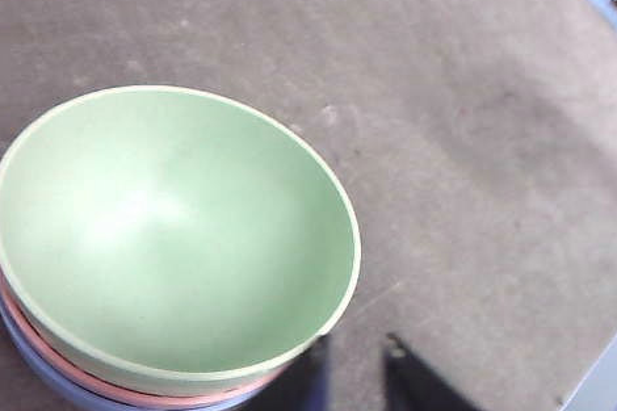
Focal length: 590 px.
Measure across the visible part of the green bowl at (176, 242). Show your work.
True span ~ 14.9 cm
Edges: (24, 308), (322, 159)
Span in pixels = sqrt((322 - 24)**2 + (308 - 159)**2) = 333 px
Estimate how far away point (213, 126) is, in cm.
31.1
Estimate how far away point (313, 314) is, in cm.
28.4
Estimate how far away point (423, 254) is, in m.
0.47
